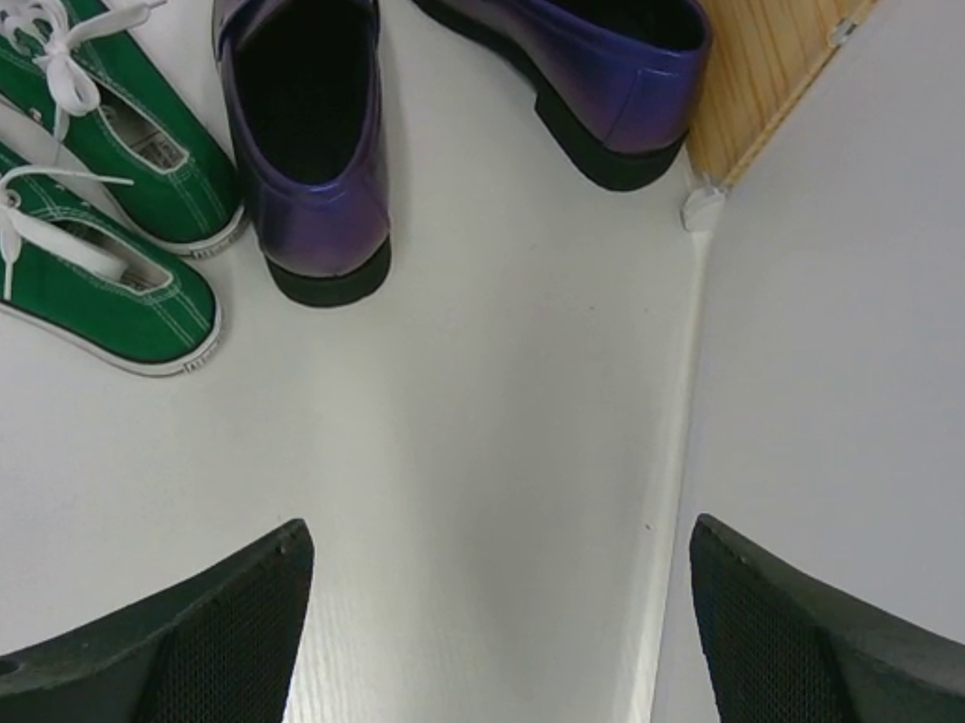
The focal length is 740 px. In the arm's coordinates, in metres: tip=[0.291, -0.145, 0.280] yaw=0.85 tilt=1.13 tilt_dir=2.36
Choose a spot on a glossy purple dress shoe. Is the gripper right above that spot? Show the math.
Glossy purple dress shoe: at (295, 49)
Where the gripper would land: (435, 592)
Gap right in the image ≈ -0.085 m
Gap up in the image ≈ 0.280 m
Image right, in the arm's axes = (cos(yaw), sin(yaw)) = (cos(0.85), sin(0.85)) = (0.660, 0.751)
Image up, in the arm's axes = (-sin(yaw), cos(yaw)) = (-0.751, 0.660)
Move = gap right * image right + gap up * image up = -0.085 * (0.660, 0.751) + 0.280 * (-0.751, 0.660) = (-0.266, 0.121) m
New position = tip + move = (0.291, -0.145) + (-0.266, 0.121) = (0.025, -0.024) m
Distance to move = sqrt((-0.266)^2 + 0.121^2) = 0.292 m
Lined up (within 0.02 m)? 0.292 >= 0.02, so no
